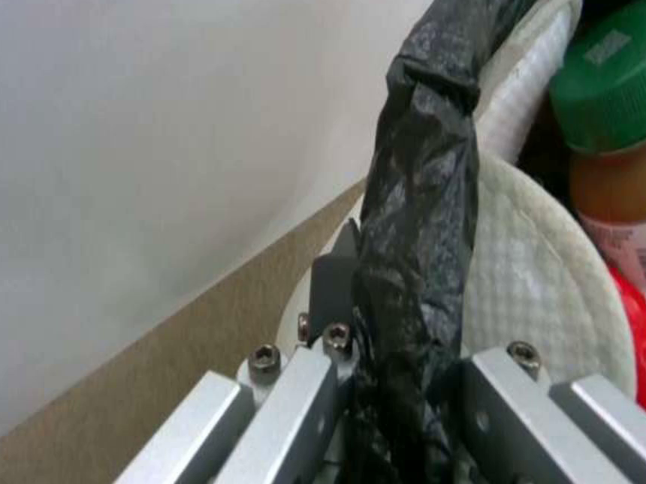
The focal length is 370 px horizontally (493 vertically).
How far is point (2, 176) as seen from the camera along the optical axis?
27.2 centimetres

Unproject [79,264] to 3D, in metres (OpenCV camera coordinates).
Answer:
(-0.223, 0.016, 0.341)

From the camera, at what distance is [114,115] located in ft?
1.00

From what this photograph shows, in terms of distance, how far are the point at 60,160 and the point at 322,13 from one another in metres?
0.27

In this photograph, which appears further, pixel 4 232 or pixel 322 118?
pixel 322 118

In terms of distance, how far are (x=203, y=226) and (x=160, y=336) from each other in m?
0.11

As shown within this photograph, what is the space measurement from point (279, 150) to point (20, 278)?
27.2 centimetres

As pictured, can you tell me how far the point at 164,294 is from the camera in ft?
1.44

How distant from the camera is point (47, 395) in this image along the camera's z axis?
377 mm

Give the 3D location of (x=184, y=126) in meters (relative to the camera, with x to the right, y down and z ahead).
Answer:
(-0.131, -0.082, 0.353)

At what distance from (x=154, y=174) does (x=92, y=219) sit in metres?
0.06

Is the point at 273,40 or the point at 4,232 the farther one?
the point at 273,40

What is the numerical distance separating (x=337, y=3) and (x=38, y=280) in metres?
0.35

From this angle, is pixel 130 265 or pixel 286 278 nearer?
pixel 130 265

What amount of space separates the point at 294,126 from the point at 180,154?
0.14 meters

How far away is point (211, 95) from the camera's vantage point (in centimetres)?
35.8

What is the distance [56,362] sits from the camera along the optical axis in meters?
0.37

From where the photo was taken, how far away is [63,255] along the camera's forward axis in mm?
327

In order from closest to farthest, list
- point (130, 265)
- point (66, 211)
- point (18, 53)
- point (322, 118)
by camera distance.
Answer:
point (18, 53)
point (66, 211)
point (130, 265)
point (322, 118)

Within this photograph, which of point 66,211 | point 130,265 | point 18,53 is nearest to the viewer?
point 18,53

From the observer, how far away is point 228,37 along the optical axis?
1.118ft

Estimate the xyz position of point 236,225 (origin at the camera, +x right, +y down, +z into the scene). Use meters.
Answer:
(-0.109, -0.015, 0.473)

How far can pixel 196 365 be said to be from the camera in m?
0.45
